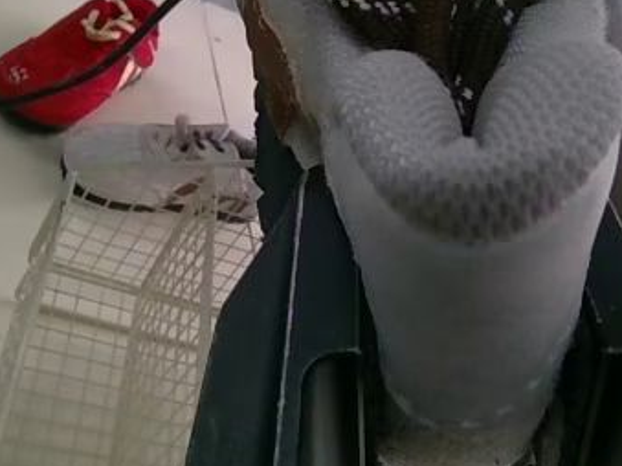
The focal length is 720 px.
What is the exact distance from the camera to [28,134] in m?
0.509

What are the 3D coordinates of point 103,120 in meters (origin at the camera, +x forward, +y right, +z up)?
(0.549, -0.157, 0.087)

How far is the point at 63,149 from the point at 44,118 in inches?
1.00

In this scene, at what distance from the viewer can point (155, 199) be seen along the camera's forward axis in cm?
50.6

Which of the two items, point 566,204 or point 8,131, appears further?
point 8,131

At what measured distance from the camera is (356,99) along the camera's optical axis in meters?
0.060

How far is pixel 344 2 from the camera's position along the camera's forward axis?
0.215 ft

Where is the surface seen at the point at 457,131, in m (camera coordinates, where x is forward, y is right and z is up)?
(0.059, 0.012, 0.009)

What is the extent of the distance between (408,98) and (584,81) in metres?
0.015

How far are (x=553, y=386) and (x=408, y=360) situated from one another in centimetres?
1.5

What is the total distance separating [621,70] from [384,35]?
0.070ft

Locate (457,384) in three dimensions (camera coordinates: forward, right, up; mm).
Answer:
(64, 13, -13)

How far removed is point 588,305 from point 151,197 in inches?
18.17

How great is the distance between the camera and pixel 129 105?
22.67 inches

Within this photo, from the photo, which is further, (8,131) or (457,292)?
(8,131)

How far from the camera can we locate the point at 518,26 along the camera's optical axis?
6.3cm

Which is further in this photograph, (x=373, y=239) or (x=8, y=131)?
(x=8, y=131)

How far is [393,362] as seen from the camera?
0.065 m

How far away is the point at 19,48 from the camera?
0.505m

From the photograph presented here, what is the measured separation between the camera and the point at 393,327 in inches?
2.47
